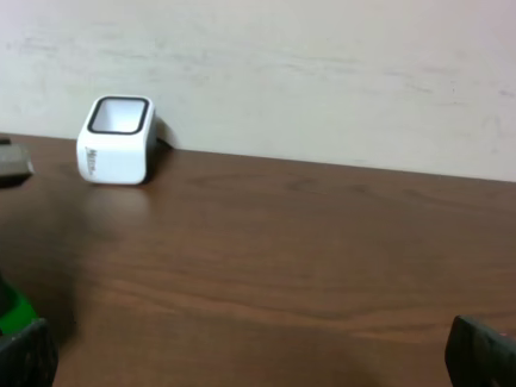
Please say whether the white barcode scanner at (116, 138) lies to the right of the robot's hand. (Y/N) N
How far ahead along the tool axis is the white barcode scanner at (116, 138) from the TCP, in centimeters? 40.5 centimeters
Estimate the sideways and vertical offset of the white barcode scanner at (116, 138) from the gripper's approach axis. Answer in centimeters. 16.6 centimeters to the left and 4.5 centimeters down
